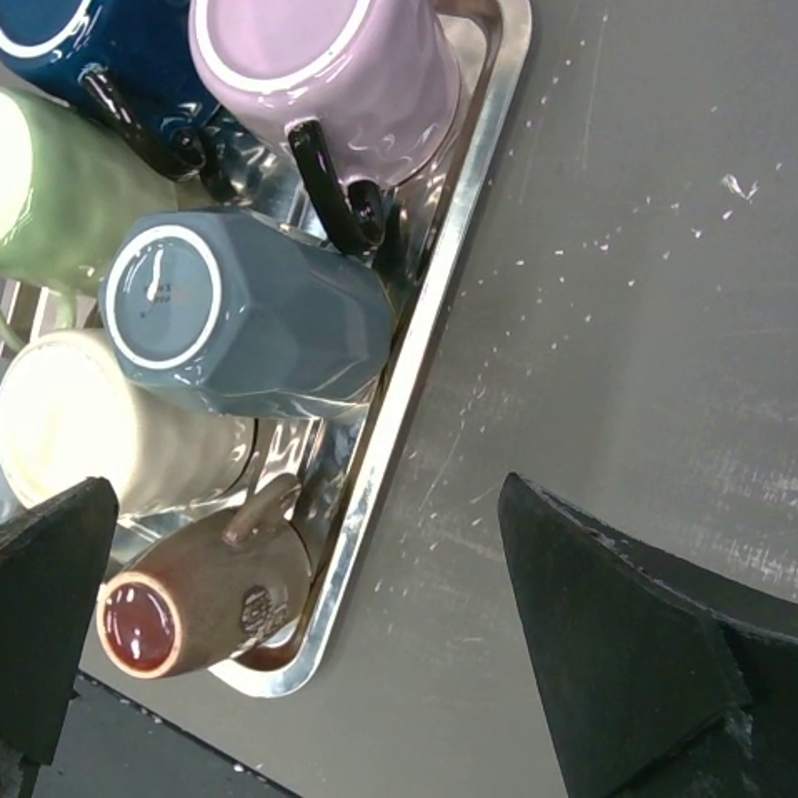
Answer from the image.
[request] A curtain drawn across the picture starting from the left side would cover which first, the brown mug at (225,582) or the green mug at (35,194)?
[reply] the green mug
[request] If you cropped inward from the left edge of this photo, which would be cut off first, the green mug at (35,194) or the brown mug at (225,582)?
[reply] the green mug
